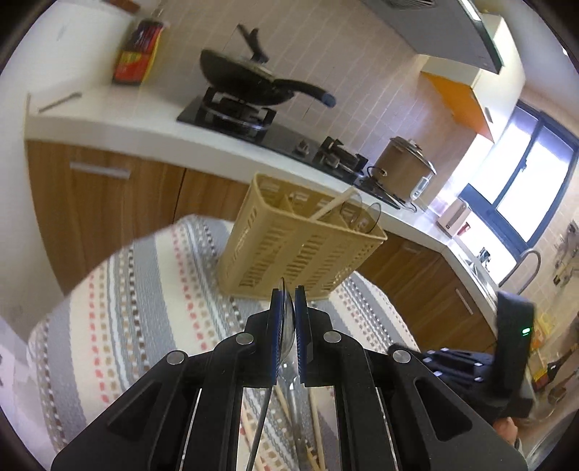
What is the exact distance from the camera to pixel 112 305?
18.1cm

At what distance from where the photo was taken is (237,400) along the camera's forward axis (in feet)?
0.170

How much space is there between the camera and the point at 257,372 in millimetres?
67

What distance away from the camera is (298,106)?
33.37 inches

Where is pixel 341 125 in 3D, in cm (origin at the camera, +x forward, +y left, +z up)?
(95.8, -25.6, 55.1)

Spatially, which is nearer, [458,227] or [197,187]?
[197,187]

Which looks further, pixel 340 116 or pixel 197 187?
pixel 340 116

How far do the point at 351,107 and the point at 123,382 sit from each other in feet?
3.858

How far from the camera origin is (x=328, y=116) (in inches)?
35.83

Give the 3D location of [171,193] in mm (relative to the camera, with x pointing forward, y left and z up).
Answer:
(379, 225, 89)

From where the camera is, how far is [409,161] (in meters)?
0.816

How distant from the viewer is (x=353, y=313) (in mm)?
359

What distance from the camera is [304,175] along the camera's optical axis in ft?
1.430

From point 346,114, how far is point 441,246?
0.752 meters

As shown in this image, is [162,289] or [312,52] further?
[312,52]

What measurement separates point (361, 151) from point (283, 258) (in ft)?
3.449

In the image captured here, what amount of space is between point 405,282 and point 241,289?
97.8 cm
